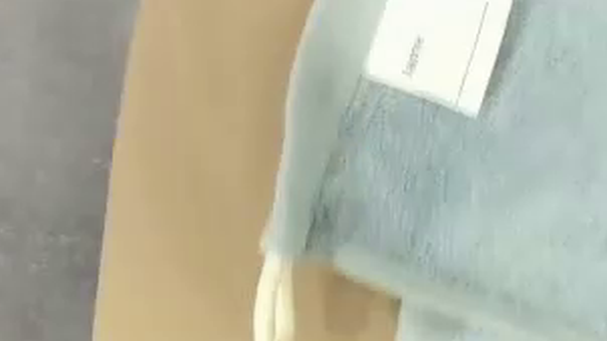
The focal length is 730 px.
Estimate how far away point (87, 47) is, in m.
1.100
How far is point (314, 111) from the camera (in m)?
0.192
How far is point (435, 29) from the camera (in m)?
0.181
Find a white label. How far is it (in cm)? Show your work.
Pixel: (439, 37)
Edge pixels: (381, 19), (494, 55)
Apparent size = √((494 − 381)² + (55 − 19)²) = 119 px
Actual size ≈ 3.1 cm
Distance from the camera = focal length × actual size ÷ apparent size = 730 × 3.1 ÷ 119 = 19.0 cm
